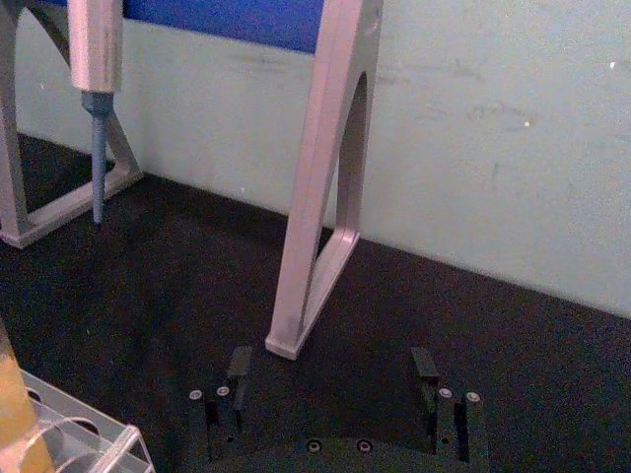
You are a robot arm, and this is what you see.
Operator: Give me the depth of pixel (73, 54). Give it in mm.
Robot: 236 mm
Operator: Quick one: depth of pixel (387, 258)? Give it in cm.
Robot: 39.5 cm
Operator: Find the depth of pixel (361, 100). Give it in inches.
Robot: 10.5 in
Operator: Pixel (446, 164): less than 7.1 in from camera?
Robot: no
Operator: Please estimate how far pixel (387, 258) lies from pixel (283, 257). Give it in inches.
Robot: 6.4 in
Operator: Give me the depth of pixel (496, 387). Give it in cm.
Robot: 28.8 cm
